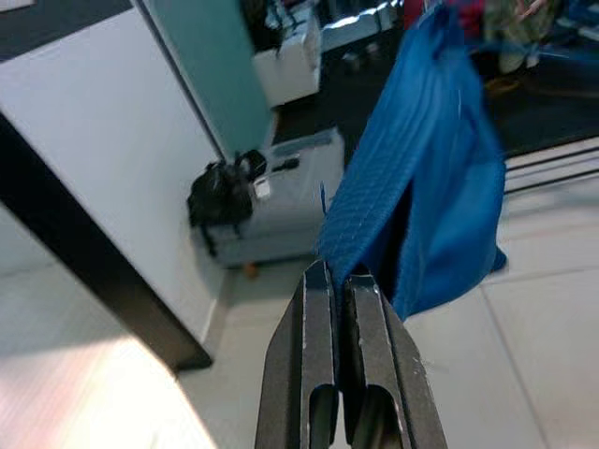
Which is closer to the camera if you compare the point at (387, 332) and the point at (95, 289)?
point at (387, 332)
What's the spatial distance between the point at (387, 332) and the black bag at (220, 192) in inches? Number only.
45.2
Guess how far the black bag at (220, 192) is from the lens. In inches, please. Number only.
46.7
